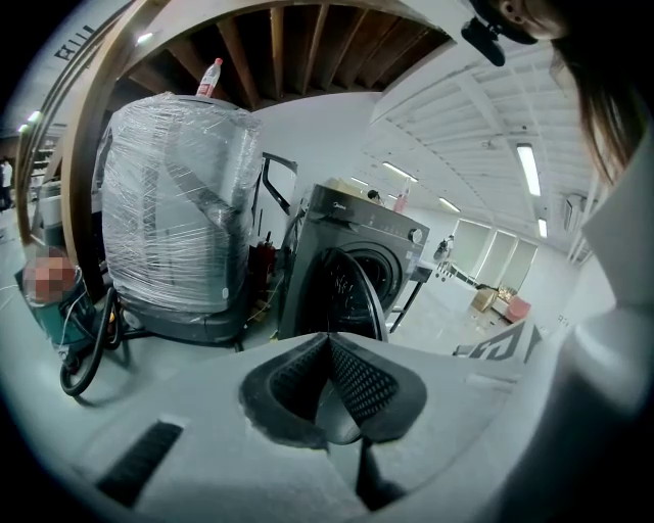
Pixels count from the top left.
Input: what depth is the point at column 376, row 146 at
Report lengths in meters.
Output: 3.203 meters
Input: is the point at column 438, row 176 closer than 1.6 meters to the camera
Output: no
